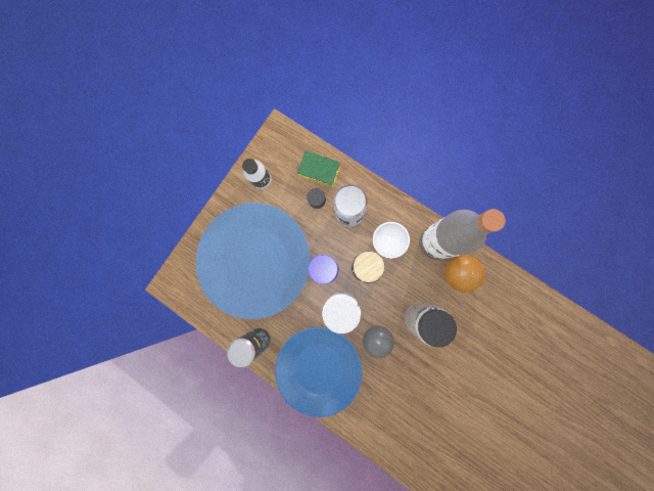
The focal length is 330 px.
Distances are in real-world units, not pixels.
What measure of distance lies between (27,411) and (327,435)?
930 millimetres

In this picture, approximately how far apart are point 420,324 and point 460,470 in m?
0.369

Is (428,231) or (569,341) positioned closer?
(428,231)

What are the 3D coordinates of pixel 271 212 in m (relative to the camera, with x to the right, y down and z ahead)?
(-0.127, -0.076, 0.762)

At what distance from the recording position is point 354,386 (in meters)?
0.715

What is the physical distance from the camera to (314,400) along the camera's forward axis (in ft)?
2.385

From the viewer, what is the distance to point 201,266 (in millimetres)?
760

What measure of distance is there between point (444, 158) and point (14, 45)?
2.016 metres

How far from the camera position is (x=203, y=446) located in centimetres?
79.6

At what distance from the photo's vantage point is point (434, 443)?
28.02 inches

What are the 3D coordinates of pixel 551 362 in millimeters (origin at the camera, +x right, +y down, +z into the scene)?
(477, 249, 712)

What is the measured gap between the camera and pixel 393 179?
137.9 cm

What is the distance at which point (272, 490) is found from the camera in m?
0.806

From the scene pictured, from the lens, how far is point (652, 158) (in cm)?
132.0

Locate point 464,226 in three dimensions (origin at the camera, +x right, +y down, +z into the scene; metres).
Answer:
(0.213, -0.029, 0.518)

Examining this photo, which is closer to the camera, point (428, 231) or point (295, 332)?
point (428, 231)

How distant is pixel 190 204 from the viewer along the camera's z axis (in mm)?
1425

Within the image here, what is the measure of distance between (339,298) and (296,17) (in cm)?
140.5

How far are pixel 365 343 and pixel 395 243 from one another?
8.93 inches

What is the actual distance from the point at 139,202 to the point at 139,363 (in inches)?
30.77
